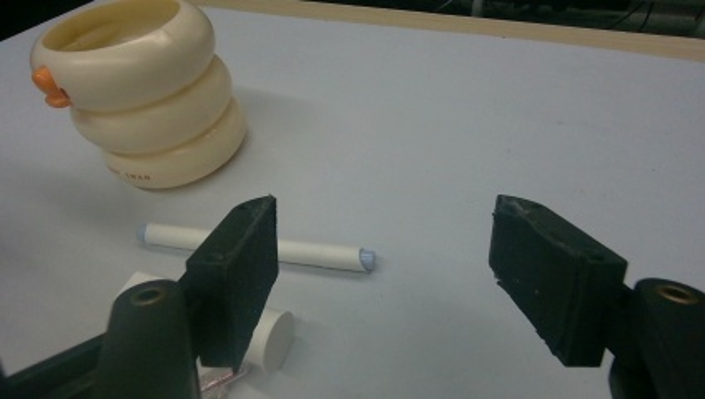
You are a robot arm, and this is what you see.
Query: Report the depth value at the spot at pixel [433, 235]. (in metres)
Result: The depth is 0.208 m.
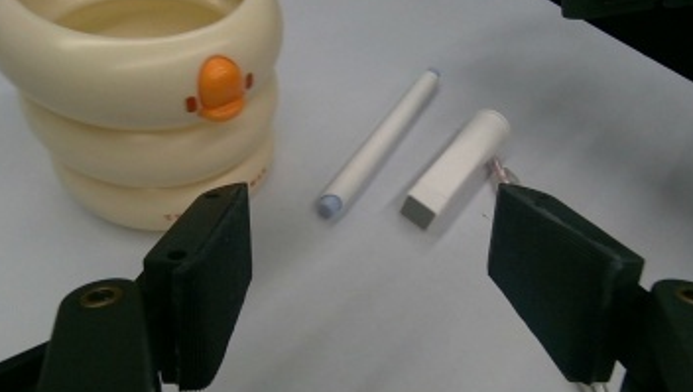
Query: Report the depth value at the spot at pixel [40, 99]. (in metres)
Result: The depth is 0.137 m.
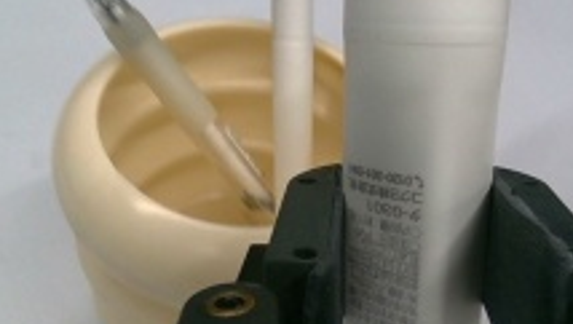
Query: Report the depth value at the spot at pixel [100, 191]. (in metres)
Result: The depth is 0.150 m.
